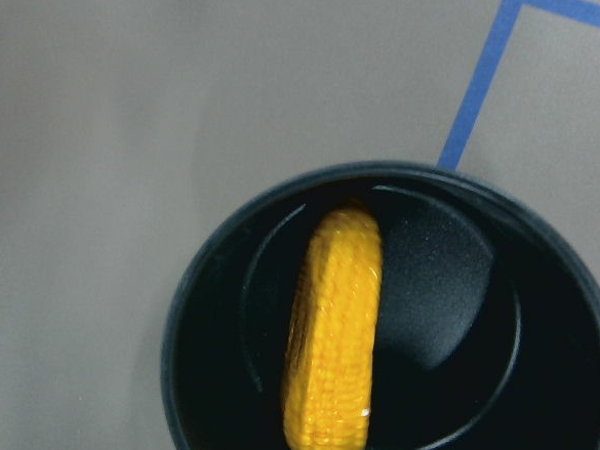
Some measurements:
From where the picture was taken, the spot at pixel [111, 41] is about 267 mm away.
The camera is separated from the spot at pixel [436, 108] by 249 mm.
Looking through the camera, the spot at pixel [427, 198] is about 250 mm away.
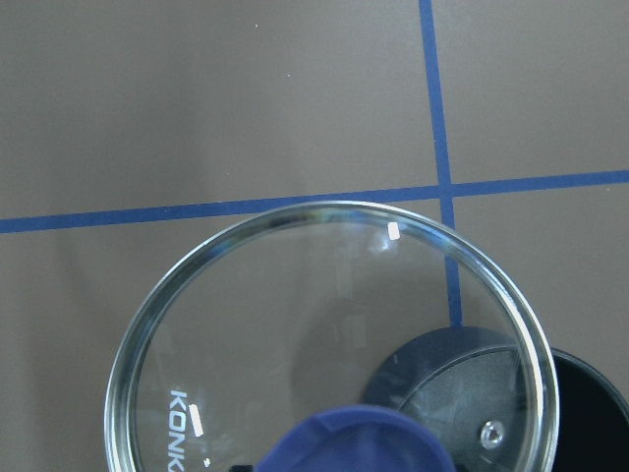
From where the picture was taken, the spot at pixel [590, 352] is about 365 mm away.
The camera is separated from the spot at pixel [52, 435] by 336 mm.
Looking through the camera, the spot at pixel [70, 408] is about 337 mm away.
